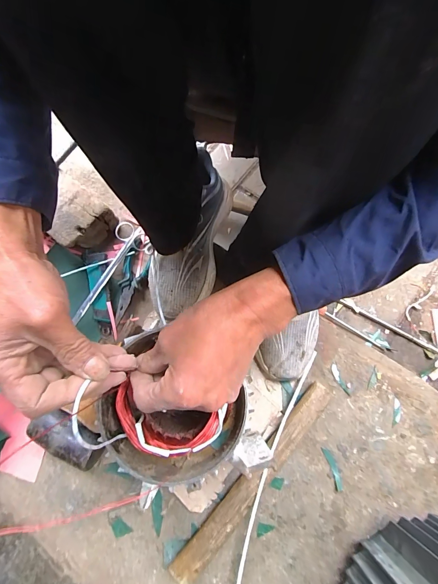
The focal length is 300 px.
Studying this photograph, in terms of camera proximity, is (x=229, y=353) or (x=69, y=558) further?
(x=69, y=558)

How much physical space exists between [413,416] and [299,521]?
231 millimetres

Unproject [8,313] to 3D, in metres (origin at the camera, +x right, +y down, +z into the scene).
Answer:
(-0.143, 0.015, 0.206)

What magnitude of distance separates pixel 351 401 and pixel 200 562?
0.998ft

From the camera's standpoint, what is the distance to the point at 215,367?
8.99 inches

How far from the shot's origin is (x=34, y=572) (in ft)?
1.269

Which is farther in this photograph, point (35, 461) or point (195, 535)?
point (35, 461)

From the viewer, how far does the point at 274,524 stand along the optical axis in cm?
41.9

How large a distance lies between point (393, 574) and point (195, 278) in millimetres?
423

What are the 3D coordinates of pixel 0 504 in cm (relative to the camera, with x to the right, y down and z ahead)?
(-32.0, 31.1, 44.0)

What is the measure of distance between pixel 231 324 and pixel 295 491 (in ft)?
1.126

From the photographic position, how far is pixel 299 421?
0.436 m

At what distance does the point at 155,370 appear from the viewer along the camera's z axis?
0.272 meters

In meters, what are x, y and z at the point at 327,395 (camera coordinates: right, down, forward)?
(0.163, 0.154, 0.447)

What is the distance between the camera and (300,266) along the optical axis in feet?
0.752

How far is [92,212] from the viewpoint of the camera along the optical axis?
0.497 metres

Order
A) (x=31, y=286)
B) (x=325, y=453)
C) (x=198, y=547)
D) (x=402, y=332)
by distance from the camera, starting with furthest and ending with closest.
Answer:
(x=402, y=332) > (x=325, y=453) > (x=198, y=547) > (x=31, y=286)

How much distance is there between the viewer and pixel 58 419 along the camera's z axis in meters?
0.430

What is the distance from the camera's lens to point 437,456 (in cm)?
44.0

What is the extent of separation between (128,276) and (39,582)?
1.391 feet

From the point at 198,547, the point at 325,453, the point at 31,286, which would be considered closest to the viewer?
the point at 31,286

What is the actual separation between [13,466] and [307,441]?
0.449 m

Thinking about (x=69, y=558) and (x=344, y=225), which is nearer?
(x=344, y=225)
